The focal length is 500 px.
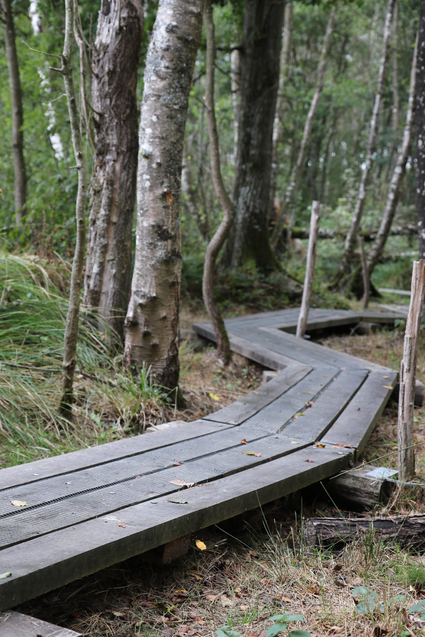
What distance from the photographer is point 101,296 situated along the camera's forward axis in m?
4.77

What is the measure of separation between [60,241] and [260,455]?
12.4ft

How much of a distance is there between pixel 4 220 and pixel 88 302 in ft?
16.6

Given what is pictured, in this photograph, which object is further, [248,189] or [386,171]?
[386,171]

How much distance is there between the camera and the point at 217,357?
5.71 metres

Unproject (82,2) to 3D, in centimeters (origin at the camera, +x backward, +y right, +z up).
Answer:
(-700, -182, 443)

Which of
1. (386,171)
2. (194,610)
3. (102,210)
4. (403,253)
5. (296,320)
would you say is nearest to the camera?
(194,610)

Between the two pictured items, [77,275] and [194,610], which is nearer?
[194,610]

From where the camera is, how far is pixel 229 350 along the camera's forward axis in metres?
5.69

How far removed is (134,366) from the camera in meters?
4.07

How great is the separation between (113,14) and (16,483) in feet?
13.8

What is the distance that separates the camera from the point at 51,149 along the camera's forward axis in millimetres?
8711

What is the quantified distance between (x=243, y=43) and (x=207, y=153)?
849 cm

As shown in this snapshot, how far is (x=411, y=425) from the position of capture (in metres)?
3.06

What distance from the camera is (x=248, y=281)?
345 inches

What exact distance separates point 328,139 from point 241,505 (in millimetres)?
27940

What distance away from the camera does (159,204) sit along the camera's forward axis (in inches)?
154

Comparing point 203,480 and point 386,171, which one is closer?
point 203,480

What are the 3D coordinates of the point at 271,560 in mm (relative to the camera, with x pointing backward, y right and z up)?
(-2475, 290, -1198)

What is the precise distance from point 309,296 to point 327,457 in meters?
3.61

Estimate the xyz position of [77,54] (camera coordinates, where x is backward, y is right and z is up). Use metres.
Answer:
(-7.83, -2.11, 4.15)

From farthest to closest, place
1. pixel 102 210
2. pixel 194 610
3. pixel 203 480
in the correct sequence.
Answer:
pixel 102 210
pixel 203 480
pixel 194 610

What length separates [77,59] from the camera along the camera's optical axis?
807cm
